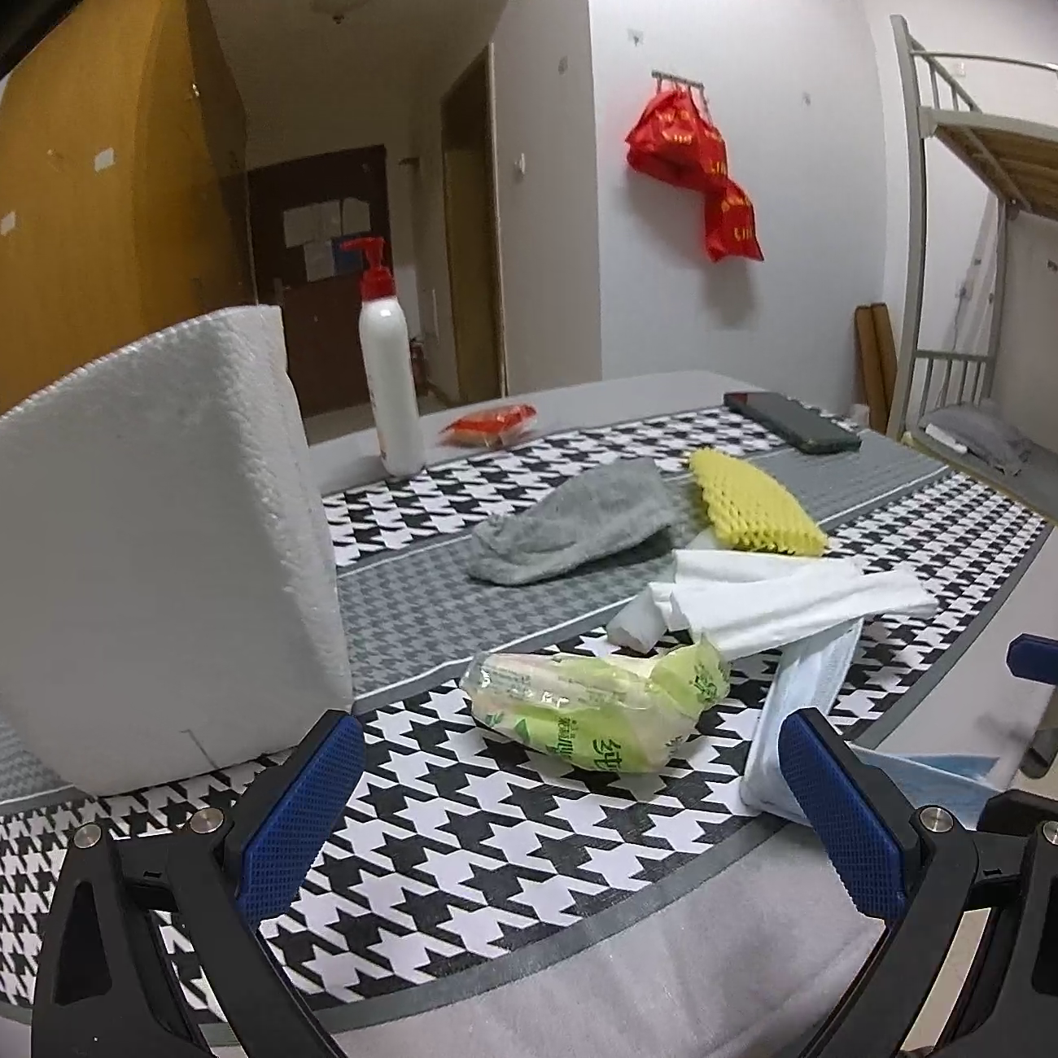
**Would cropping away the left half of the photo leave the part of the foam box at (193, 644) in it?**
No

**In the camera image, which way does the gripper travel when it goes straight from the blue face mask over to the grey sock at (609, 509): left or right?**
Left

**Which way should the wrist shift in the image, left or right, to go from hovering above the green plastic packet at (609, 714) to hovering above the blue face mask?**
Right

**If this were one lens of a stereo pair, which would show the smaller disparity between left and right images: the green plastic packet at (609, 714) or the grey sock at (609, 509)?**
The grey sock

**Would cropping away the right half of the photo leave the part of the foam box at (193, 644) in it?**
Yes

